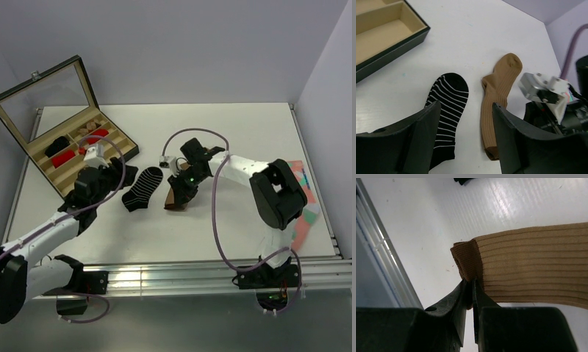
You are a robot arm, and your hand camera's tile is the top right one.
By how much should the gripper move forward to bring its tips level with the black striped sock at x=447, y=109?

0.067 meters

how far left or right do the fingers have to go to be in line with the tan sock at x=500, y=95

0.082 meters right

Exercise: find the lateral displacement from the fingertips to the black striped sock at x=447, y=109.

0.043 meters left

